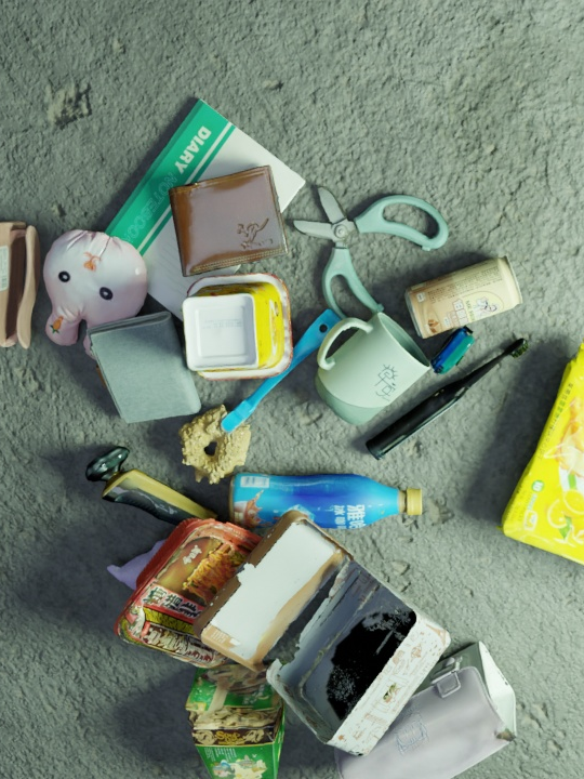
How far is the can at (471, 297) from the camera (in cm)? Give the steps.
Edge pixels: (410, 315), (516, 278)
Actual size ≈ 12.1 cm
Size in pixels = sqrt((516 - 410)^2 + (315 - 278)^2) = 112 px
Focal length ≈ 990 px
Depth = focal length * actual size / size in pixels = 990 * 12.1 / 112 = 107.0 cm
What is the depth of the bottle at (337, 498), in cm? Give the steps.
Edge pixels: (229, 501), (422, 501)
Actual size ≈ 22.3 cm
Size in pixels = 422 - 229 = 193 px
Depth = focal length * actual size / size in pixels = 990 * 22.3 / 193 = 114.4 cm
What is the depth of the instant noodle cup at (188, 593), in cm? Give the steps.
Edge pixels: (215, 519), (167, 655)
Actual size ≈ 16.7 cm
Size in pixels = sqrt((215 - 167)^2 + (655 - 519)^2) = 144 px
Depth = focal length * actual size / size in pixels = 990 * 16.7 / 144 = 114.8 cm
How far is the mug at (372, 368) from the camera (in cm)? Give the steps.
Edge pixels: (322, 398), (404, 329)
Actual size ≈ 11.7 cm
Size in pixels = sqrt((404 - 322)^2 + (398 - 329)^2) = 107 px
Depth = focal length * actual size / size in pixels = 990 * 11.7 / 107 = 108.3 cm
